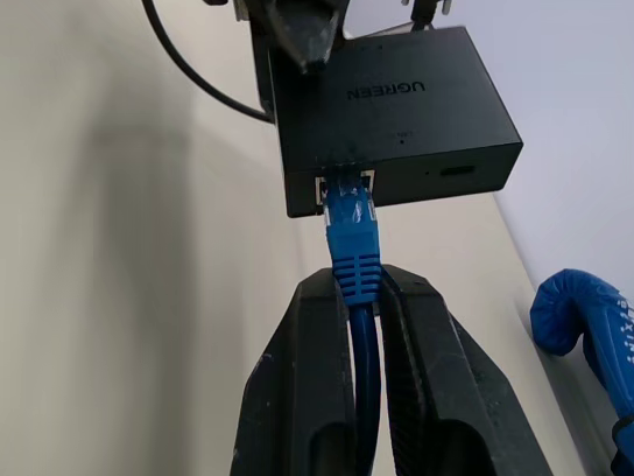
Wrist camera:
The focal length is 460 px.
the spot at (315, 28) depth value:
11.4 cm
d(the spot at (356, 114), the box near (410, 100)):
1.6 cm
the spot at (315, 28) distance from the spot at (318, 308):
7.5 cm
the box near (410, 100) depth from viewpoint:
12.1 cm
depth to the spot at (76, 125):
22.2 cm
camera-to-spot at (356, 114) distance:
11.8 cm
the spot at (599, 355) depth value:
45.3 cm
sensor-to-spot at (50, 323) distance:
16.5 cm
